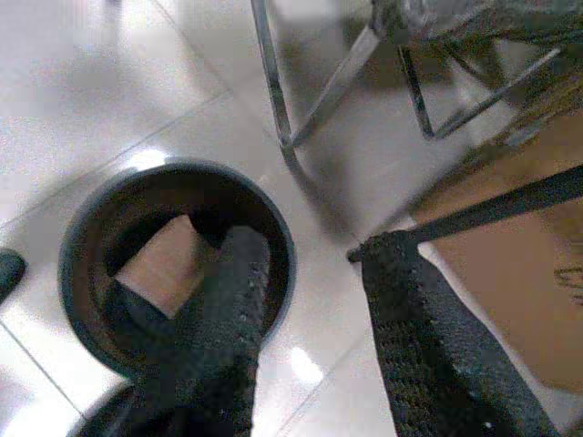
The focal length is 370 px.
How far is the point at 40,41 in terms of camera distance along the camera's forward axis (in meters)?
0.612

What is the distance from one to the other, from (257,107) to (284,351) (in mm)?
447

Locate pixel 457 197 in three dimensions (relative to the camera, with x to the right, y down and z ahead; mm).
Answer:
(284, -29, 632)

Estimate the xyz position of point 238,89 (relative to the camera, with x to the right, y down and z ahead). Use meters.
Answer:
(-0.103, -0.235, 0.696)

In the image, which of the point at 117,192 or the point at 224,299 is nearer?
the point at 224,299

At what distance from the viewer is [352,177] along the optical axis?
0.735 m

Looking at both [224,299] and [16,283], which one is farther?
[16,283]

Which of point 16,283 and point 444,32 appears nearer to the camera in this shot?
point 444,32

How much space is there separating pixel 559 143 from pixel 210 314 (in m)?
0.572

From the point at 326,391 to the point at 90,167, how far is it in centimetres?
54.8

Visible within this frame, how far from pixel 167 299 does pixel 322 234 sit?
0.295 m

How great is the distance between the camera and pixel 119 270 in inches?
21.35

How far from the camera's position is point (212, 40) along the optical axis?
0.702m

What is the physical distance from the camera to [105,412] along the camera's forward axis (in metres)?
0.530

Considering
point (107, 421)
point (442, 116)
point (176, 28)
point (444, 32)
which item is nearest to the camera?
point (444, 32)

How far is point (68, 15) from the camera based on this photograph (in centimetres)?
63.4

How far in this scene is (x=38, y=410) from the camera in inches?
20.17

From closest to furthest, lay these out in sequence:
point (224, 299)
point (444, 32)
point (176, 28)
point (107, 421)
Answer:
point (224, 299), point (444, 32), point (107, 421), point (176, 28)

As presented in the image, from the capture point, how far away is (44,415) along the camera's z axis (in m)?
0.513

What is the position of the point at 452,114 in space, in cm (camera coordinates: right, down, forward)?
(36.6, -22.9, 84.3)

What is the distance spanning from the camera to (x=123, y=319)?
0.529m

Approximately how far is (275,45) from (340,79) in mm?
322
